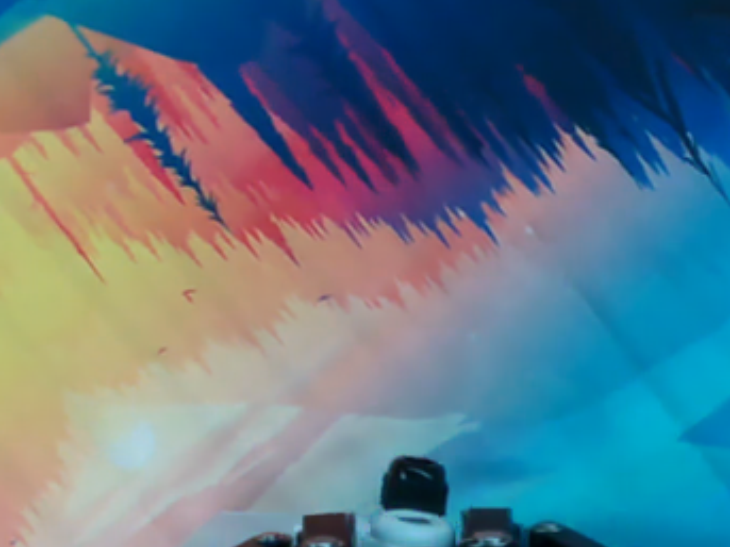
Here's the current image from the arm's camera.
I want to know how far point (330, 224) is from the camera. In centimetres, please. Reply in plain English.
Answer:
The depth is 44cm.
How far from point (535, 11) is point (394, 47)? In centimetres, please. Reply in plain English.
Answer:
Estimated: 7cm.
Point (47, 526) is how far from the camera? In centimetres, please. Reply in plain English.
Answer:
Its depth is about 44cm.
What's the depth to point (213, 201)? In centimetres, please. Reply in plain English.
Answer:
I'd estimate 44cm.
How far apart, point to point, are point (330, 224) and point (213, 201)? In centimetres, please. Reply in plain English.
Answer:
roughly 5cm
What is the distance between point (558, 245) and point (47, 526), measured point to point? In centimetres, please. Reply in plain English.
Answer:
Around 26cm, point to point.
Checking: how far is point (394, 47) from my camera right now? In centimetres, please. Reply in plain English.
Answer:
Looks like 44cm.
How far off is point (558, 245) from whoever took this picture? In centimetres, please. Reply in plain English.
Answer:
Roughly 44cm from the viewpoint.
